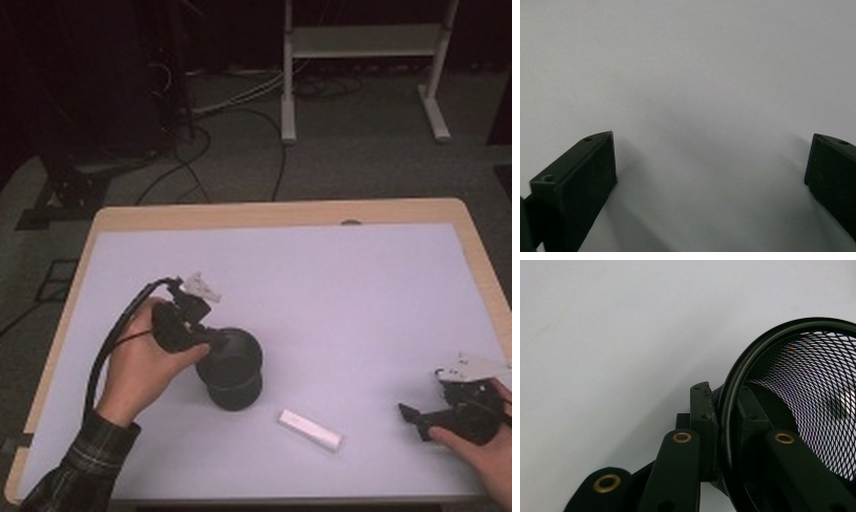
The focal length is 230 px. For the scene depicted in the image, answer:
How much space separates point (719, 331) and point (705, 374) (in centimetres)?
4.7

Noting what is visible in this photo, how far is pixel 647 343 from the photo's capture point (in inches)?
8.52

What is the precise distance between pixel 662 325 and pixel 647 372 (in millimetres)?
50

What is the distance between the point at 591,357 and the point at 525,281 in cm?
11.0

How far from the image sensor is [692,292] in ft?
0.76

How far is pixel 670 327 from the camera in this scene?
0.726 ft

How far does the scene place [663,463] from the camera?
6.1 cm

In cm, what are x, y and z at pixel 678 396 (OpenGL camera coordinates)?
(-0.9, -1.0, -20.2)

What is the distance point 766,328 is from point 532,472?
0.782 ft

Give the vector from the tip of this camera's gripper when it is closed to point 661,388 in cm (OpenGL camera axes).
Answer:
(-3.8, 0.5, -9.1)

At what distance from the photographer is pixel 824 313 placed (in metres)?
0.23

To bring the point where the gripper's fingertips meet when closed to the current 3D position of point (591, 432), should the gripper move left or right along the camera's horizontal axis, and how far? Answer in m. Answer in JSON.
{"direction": "left", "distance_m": 0.095}

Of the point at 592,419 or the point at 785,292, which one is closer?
the point at 592,419

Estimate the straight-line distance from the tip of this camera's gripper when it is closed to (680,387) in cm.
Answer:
9.4

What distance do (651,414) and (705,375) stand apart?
0.195ft

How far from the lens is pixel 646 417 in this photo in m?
0.20

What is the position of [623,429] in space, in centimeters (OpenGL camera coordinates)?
(-5.4, -3.6, -19.3)

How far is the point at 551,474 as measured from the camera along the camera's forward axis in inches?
7.18

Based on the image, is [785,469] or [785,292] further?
[785,292]

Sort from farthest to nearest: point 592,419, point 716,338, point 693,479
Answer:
point 716,338
point 592,419
point 693,479

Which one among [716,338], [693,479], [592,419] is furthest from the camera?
[716,338]

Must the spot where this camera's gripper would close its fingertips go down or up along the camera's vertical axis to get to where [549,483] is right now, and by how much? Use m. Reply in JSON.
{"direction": "down", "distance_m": 0.068}

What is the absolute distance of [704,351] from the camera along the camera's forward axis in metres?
0.21

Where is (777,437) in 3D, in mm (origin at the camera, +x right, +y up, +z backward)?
(28, -16, -71)

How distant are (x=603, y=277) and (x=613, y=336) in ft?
0.23

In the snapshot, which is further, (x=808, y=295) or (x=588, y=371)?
(x=808, y=295)

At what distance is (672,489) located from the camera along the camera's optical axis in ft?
0.17
